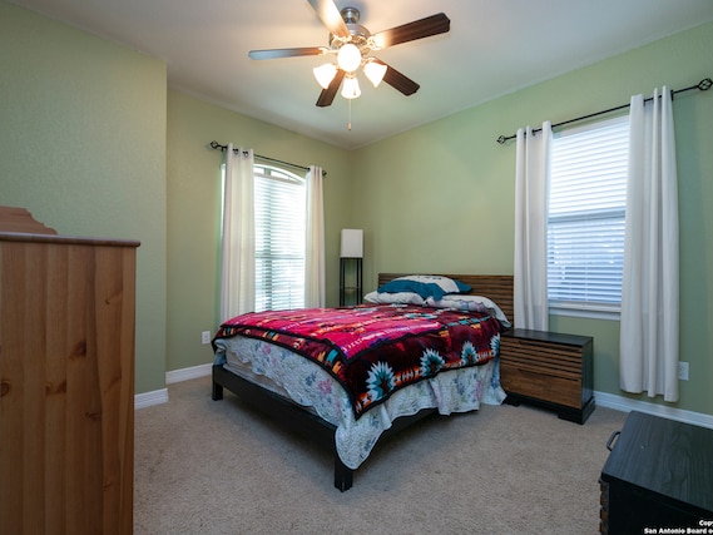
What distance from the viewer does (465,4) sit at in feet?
7.07

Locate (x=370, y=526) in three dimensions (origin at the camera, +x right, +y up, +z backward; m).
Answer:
(0.06, -1.08, -1.39)

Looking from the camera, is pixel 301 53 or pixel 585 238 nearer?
pixel 301 53

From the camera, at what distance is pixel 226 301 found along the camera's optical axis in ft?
11.0

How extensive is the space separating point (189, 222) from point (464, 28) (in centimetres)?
284

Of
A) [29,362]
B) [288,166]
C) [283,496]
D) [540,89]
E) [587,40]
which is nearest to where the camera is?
[29,362]

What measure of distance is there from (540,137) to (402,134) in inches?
65.1

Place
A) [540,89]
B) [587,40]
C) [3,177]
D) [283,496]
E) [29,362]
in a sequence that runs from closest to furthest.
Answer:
1. [29,362]
2. [283,496]
3. [3,177]
4. [587,40]
5. [540,89]

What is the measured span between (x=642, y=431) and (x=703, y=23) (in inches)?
112

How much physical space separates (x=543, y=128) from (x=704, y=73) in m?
0.98

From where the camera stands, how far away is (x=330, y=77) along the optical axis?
87.2 inches

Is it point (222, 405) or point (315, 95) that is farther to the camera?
point (315, 95)

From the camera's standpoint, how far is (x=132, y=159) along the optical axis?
2.55 metres

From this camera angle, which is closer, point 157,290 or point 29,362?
point 29,362

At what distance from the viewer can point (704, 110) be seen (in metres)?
2.33

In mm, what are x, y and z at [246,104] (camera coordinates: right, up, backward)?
(-1147, 1688, -3445)

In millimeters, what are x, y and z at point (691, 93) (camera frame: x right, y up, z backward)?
(2330, 1215, -2375)

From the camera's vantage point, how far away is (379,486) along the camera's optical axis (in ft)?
5.43

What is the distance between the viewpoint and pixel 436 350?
85.7 inches

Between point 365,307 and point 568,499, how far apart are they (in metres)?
2.03

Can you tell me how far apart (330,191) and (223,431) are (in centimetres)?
315

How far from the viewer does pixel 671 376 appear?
231cm

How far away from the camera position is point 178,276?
3.19 meters
